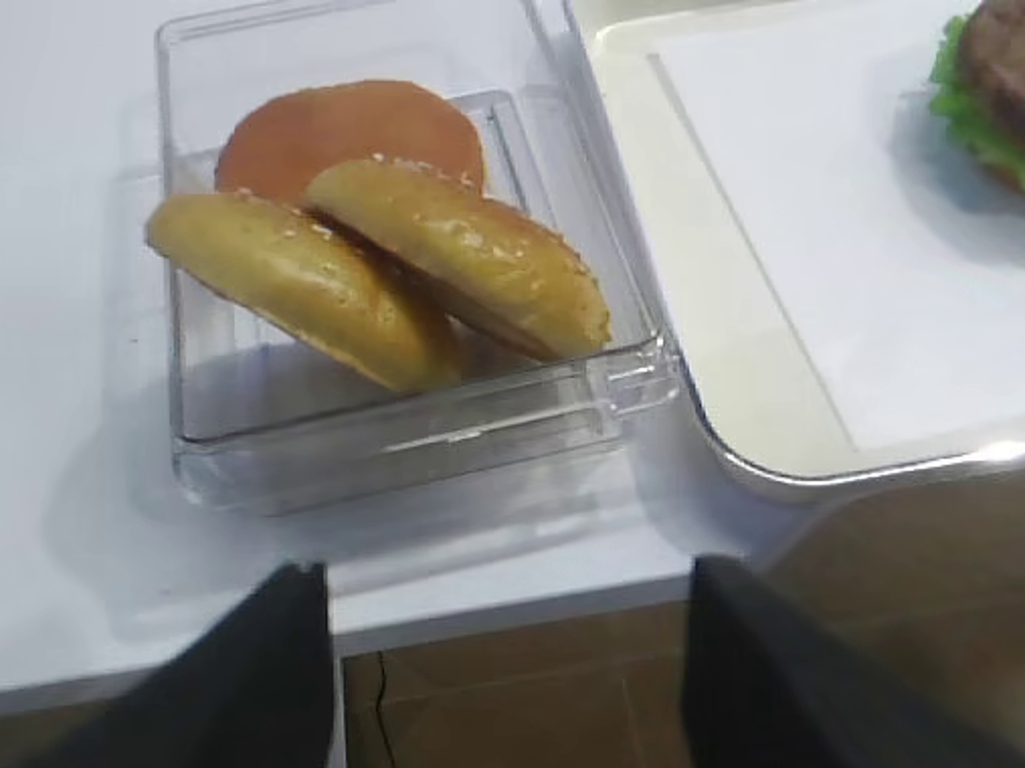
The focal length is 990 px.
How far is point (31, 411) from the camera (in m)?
0.344
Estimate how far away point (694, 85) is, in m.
0.412
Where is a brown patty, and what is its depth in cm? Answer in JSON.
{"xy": [316, 130], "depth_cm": 35.0}
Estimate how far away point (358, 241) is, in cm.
26.3
